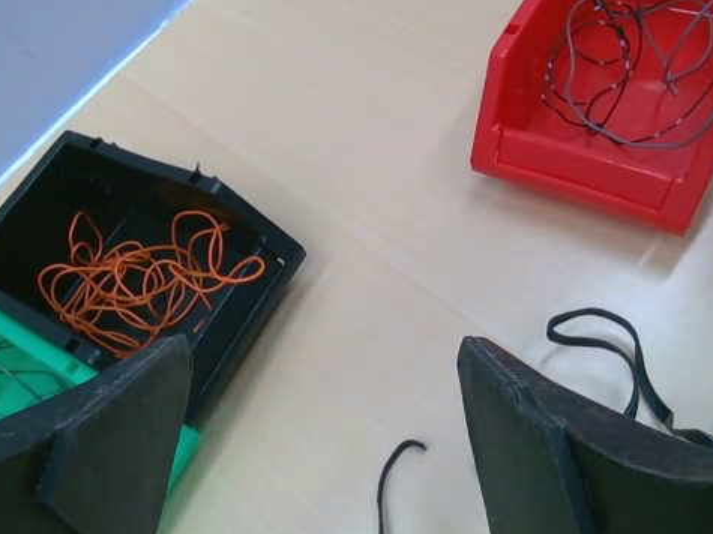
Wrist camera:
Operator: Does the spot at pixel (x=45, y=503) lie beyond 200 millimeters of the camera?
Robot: no
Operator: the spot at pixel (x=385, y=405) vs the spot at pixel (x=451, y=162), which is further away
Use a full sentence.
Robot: From the camera's viewpoint, the farther of the spot at pixel (x=385, y=405) and the spot at pixel (x=451, y=162) is the spot at pixel (x=451, y=162).
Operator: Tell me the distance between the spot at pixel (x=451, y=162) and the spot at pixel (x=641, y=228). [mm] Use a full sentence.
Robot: Measured in 3D, the distance from the spot at pixel (x=451, y=162) to the spot at pixel (x=641, y=228) is 121 millimeters.
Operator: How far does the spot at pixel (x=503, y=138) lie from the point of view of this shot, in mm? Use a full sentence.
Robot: The camera sees the spot at pixel (x=503, y=138) at a depth of 328 millimeters.
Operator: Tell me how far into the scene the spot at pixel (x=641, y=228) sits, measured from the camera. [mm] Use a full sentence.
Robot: Looking through the camera, the spot at pixel (x=641, y=228) is about 329 millimeters away.
